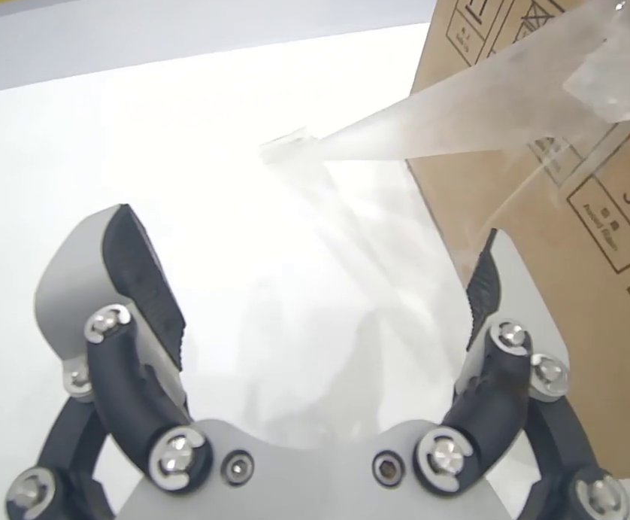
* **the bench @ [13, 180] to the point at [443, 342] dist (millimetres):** 327
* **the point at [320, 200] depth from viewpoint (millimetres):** 260
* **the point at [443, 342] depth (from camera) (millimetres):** 218
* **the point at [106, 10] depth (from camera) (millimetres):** 1420
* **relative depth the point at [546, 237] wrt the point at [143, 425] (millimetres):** 79
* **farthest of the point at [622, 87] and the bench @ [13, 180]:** bench @ [13, 180]
